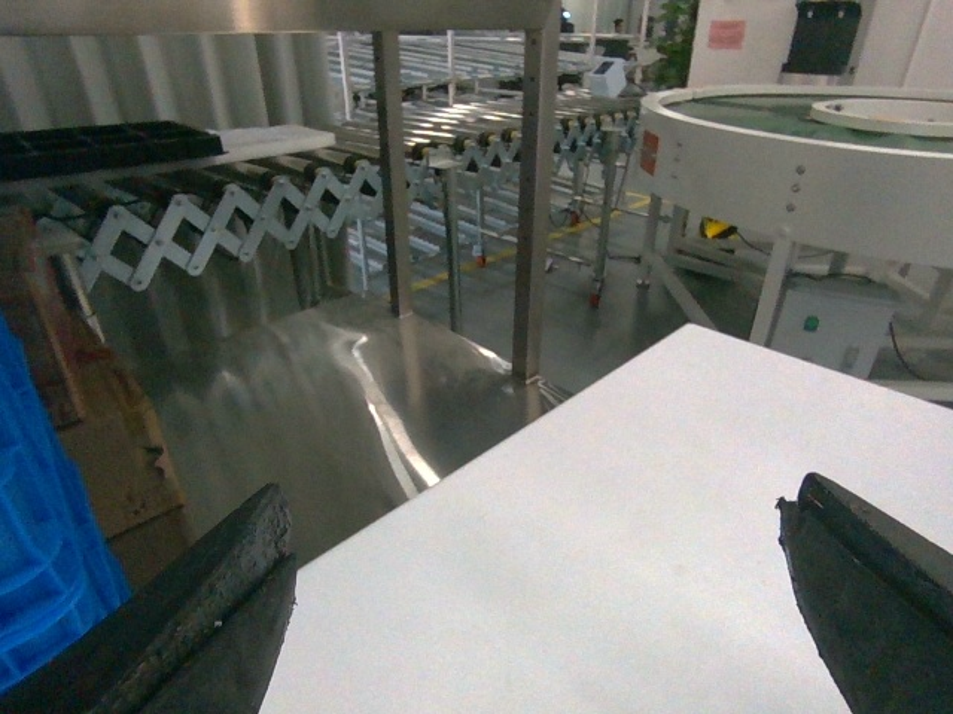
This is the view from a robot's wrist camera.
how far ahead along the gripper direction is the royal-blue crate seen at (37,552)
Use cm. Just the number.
14.5
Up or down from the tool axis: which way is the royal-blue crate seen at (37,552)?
down
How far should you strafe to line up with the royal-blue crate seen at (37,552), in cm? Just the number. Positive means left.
24.2
